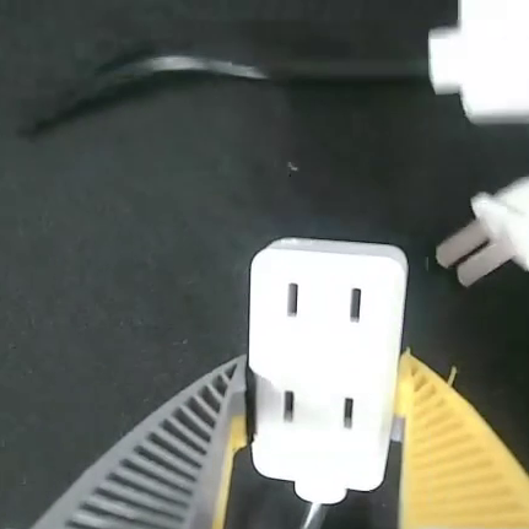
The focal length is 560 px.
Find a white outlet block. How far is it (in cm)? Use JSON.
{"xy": [328, 300], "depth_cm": 11.9}
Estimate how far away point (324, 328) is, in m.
0.12
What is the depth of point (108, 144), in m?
0.17
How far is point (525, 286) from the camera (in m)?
0.15
